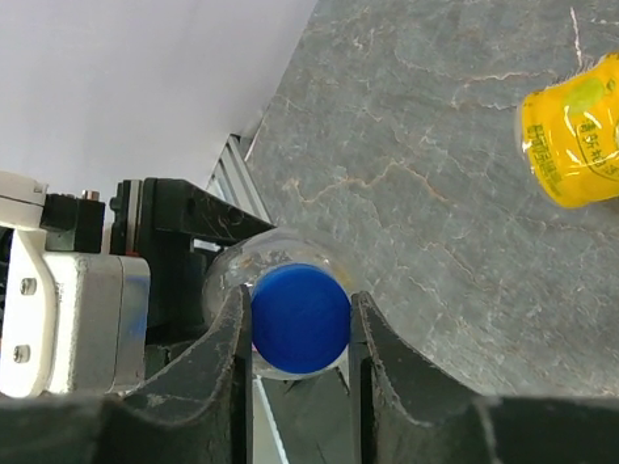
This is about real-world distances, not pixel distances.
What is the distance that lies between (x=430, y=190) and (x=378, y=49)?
0.566ft

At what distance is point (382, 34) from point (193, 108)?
339 millimetres

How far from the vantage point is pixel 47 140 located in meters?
0.70

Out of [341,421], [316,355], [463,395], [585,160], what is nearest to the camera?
[463,395]

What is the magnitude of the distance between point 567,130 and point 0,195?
23.6 centimetres

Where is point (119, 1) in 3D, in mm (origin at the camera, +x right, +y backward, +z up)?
(-229, -621, 278)

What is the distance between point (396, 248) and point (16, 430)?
405 mm

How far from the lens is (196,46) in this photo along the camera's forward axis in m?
0.68

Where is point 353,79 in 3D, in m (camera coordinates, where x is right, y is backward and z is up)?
(0.045, -0.526, 0.156)

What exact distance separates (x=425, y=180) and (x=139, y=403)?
1.198 ft

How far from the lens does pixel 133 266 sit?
0.16m

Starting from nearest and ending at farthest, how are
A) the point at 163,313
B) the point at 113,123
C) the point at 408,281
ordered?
1. the point at 163,313
2. the point at 408,281
3. the point at 113,123

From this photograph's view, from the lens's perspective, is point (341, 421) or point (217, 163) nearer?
point (341, 421)

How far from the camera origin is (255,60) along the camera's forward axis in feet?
2.36

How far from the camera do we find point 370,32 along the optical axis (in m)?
0.51

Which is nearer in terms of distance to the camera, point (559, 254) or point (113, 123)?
point (559, 254)

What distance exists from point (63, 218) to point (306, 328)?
0.08m

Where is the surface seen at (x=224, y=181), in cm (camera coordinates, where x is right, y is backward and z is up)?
(-12.6, -77.0, 7.5)

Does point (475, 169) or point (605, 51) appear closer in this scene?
point (605, 51)

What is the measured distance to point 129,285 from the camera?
0.510ft

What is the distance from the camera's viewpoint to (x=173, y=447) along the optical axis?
4.7 centimetres

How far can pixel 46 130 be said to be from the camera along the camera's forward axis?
0.69 metres

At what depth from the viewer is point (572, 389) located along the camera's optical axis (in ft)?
0.93
